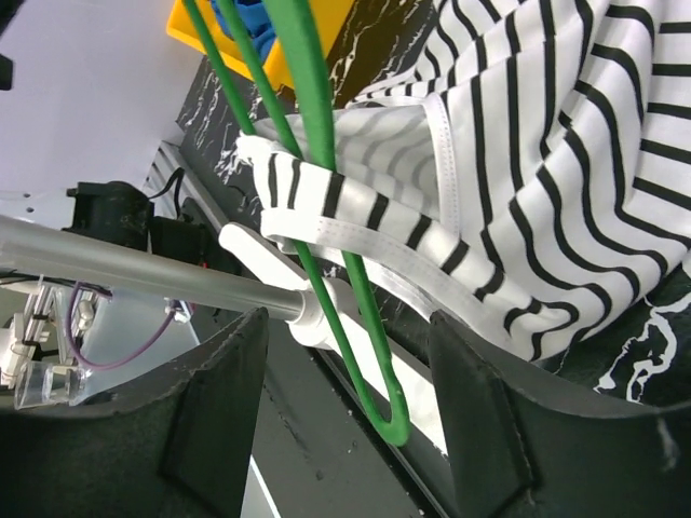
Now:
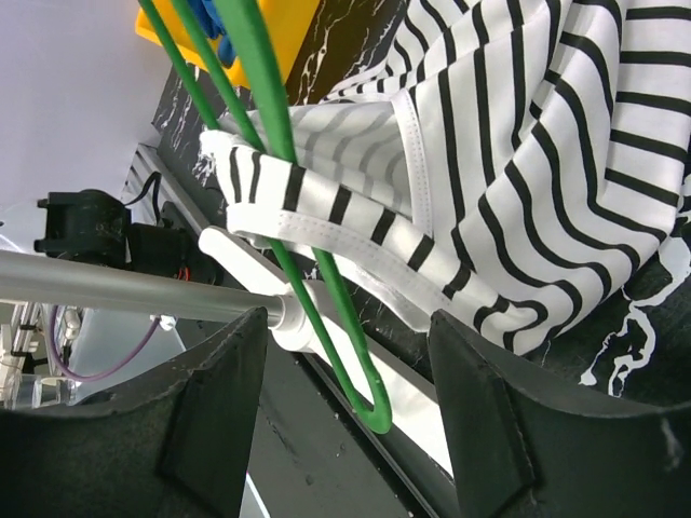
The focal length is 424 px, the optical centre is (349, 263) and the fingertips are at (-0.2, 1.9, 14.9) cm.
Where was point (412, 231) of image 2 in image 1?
[448, 236]
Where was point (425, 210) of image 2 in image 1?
[453, 212]
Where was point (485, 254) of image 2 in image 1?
[514, 256]
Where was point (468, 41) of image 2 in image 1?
[499, 50]
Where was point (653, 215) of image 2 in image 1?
[680, 223]
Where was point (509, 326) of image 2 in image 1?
[538, 327]
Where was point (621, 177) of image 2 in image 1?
[649, 186]
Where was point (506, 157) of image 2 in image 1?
[535, 163]
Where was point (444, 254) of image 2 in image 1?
[479, 258]
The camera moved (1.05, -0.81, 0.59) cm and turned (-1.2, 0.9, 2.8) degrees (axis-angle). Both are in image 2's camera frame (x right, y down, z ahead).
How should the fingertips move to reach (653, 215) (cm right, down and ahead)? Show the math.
In image 1: (680, 223)
Lens distortion: small
With the camera's turn undone = (680, 223) rotated by (1.2, -0.9, -2.8) degrees = (668, 199)
Shift in y = 199 − 215 = -16 px
Pixels from centre = 199 − 263 = -64 px
Depth = (focal length × move down − pixels from centre × move ahead) ÷ shift = (424 × (-0.81) − (-64) × 0.59) ÷ (-16) = (-343.44 − (-37.76)) ÷ (-16) = -305.68 ÷ (-16) = 19.1 cm
Right of the camera ≈ 13.9 cm
Down from the camera ≈ -2.2 cm
Offset = (right, down, depth) − fingertips = (13.9, -2.2, 19.1) − (-0.2, 1.9, 14.9) = (14.1, -4.1, 4.2) cm
If I closed now, would that point be between the fingertips? no
